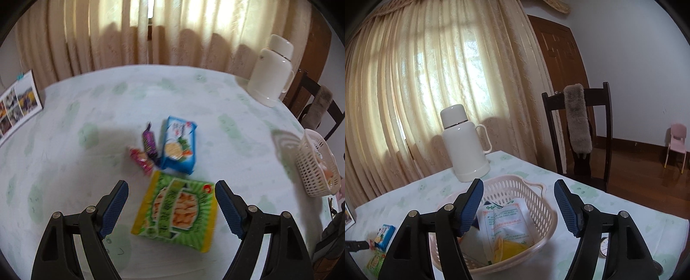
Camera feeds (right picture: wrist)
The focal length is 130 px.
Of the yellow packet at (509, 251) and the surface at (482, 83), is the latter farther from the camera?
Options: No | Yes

Yes

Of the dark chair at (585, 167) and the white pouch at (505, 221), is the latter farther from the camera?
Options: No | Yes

No

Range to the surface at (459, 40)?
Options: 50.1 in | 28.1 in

28.1 in

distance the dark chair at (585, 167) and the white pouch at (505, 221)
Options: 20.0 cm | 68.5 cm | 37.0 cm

68.5 cm

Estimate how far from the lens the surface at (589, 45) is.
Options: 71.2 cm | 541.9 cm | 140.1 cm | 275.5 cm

140.1 cm

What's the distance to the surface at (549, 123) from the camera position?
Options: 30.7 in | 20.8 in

30.7 in

